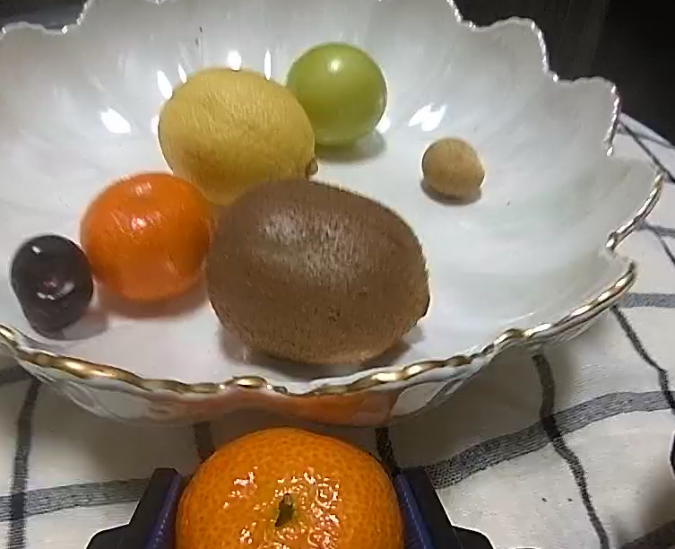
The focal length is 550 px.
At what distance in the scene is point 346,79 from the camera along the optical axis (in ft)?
0.767

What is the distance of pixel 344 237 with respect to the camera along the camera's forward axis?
5.82 inches

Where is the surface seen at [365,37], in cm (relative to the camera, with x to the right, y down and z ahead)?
(1.8, -13.6, 29.5)

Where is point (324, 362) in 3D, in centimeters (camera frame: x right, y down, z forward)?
(-0.4, 2.5, 15.4)

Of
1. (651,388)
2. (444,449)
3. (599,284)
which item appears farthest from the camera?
(651,388)

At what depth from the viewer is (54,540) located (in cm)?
12.8

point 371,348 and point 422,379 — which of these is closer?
point 422,379

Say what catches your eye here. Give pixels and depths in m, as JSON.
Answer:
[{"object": "kiwi", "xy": [318, 271], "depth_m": 0.143}, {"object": "mandarin", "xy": [289, 539], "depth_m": 0.087}, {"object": "scalloped white bowl", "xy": [518, 236], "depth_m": 0.214}, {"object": "dark cherry", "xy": [51, 283], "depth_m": 0.148}, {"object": "small tan longan-like fruit", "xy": [452, 169], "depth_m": 0.230}, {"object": "lemon", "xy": [236, 135], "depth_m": 0.189}]

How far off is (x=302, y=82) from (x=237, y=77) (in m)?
0.044

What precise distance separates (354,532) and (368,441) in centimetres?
7.2

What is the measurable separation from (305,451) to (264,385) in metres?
0.015

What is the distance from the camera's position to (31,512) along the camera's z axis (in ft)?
0.435

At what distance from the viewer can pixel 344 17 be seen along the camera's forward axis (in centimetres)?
29.5

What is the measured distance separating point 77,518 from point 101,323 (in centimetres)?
6.6

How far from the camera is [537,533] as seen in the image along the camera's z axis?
146 mm

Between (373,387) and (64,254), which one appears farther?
(64,254)

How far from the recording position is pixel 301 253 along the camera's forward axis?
0.472ft

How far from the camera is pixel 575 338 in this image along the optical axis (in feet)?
0.665
